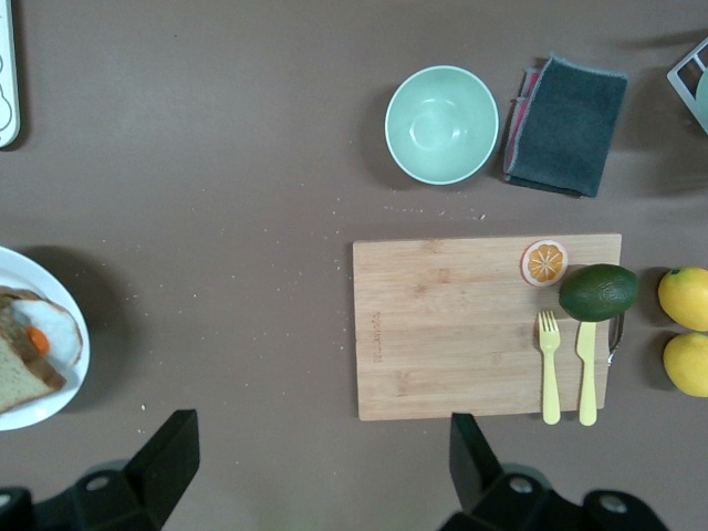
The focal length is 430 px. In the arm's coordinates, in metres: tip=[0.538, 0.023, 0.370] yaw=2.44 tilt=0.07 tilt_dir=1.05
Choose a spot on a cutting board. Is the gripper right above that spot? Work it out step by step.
Cutting board: at (446, 309)
Where the gripper would land: (340, 259)
Error right in the image ≈ 0.130 m
Error up in the image ≈ -0.062 m
Image right, in the arm's axes = (cos(yaw), sin(yaw)) = (cos(2.44), sin(2.44)) = (-0.764, 0.645)
Image up, in the arm's axes = (-sin(yaw), cos(yaw)) = (-0.645, -0.764)
Move = error right * image right + error up * image up = 0.130 * (-0.764, 0.645) + (-0.062) * (-0.645, -0.764) = (-0.059, 0.131) m
Goal = tip + move = (0.538, 0.023) + (-0.059, 0.131) = (0.479, 0.154) m
Distance to move = sqrt((-0.059)^2 + 0.131^2) = 0.144 m
Lined up (within 0.02 m)? 0.144 >= 0.02, so no
